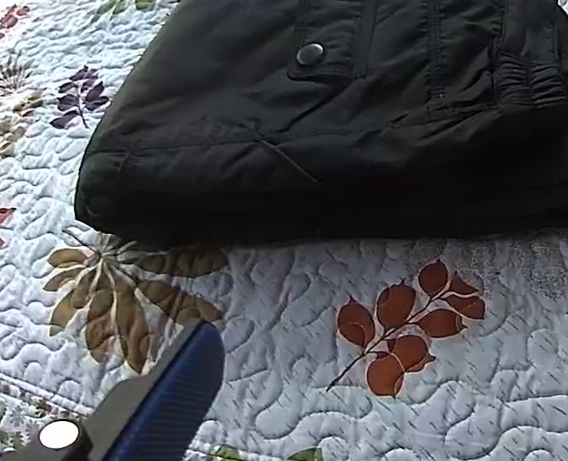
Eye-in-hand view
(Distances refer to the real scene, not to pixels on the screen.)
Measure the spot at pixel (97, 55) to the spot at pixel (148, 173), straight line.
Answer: Roughly 30.8 centimetres.
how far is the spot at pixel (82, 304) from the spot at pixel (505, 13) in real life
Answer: Roughly 34.6 centimetres.
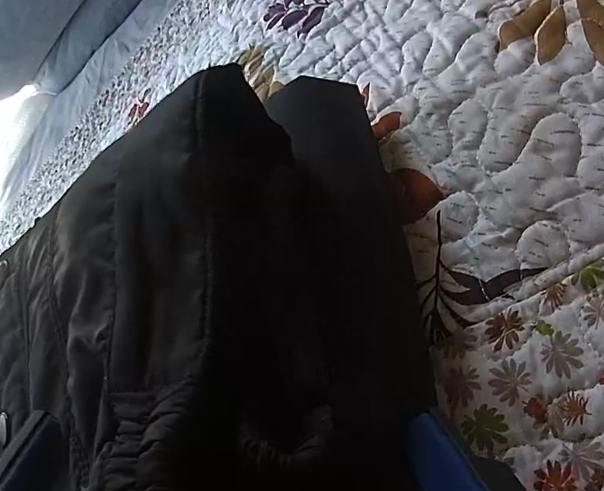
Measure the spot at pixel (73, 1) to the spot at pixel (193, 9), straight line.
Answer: Roughly 45.7 centimetres.
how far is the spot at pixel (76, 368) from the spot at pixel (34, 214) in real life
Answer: Roughly 71.1 centimetres.
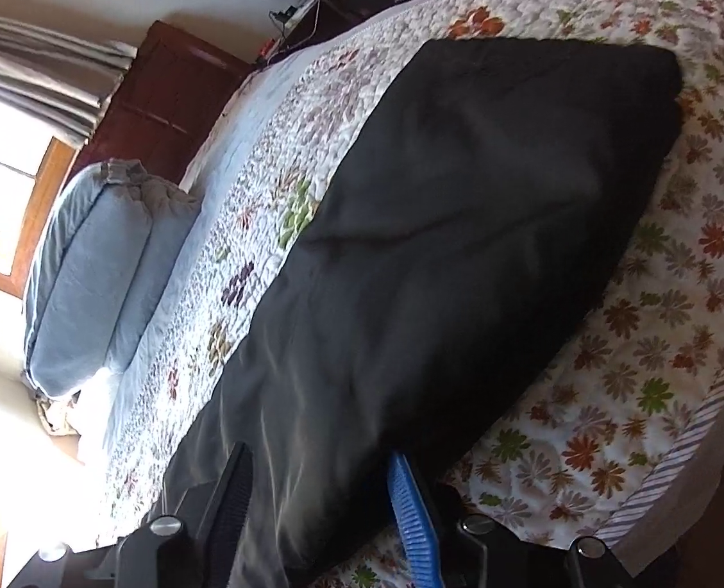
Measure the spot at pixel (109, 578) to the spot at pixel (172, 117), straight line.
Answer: Roughly 208.1 centimetres.
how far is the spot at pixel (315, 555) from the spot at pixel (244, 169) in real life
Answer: Roughly 71.5 centimetres.
